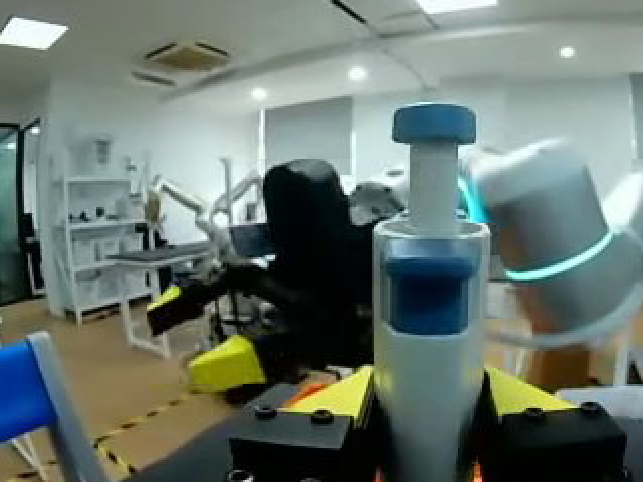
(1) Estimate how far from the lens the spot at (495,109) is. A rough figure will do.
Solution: 16 ft
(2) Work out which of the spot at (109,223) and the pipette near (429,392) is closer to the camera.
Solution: the pipette near (429,392)
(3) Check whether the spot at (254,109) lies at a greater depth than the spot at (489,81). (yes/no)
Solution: yes
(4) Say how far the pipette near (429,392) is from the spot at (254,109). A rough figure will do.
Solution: 22 ft
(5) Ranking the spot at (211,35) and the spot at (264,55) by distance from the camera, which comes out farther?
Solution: the spot at (264,55)
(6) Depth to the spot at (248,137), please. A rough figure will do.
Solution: 22 ft
